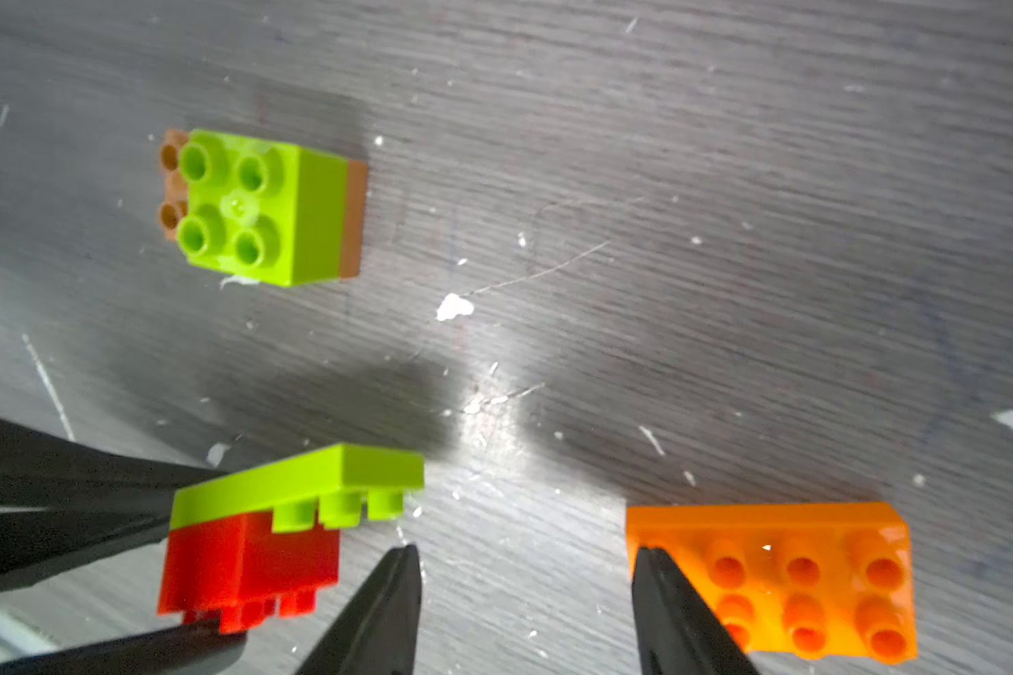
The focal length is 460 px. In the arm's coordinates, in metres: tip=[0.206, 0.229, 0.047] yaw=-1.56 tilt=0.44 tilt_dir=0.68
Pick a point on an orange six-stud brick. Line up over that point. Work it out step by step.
Orange six-stud brick: at (805, 577)
Going straight down, the gripper lands at: (580, 484)
Error right in the picture ~ 0.055 m
Error up in the picture ~ -0.009 m
Picture right, in the arm's axes = (cos(yaw), sin(yaw)) = (cos(-1.56), sin(-1.56)) = (0.011, -1.000)
Picture up, in the arm's axes = (-sin(yaw), cos(yaw)) = (1.000, 0.011)
Move = error right * picture right + error up * picture up = 0.055 * (0.011, -1.000) + (-0.009) * (1.000, 0.011) = (-0.008, -0.055) m
Target = tip + move = (0.206, 0.229) + (-0.008, -0.055) = (0.198, 0.174) m
Length of the move = sqrt((-0.008)**2 + (-0.055)**2) = 0.056 m
Lined up already (within 0.02 m)? 0.056 >= 0.02, so no
